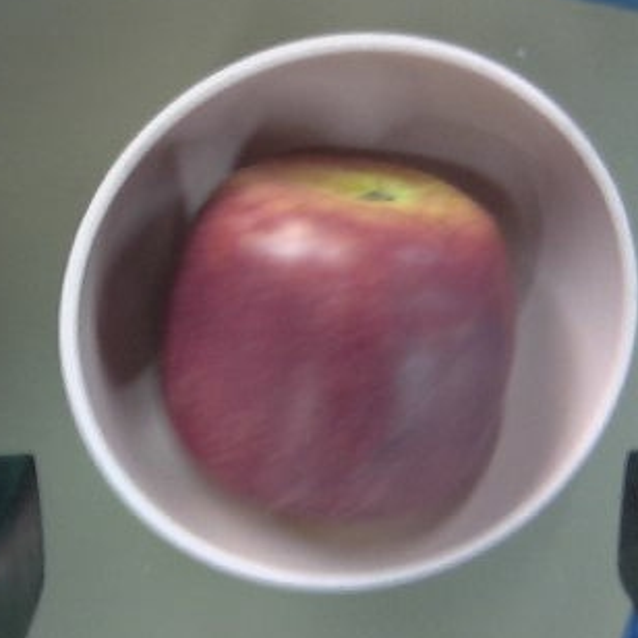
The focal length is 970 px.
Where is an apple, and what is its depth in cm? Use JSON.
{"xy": [338, 332], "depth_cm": 18.2}
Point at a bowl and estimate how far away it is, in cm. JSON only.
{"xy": [390, 94], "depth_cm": 22.3}
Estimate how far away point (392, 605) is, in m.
0.279
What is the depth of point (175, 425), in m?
0.212
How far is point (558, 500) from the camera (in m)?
0.276
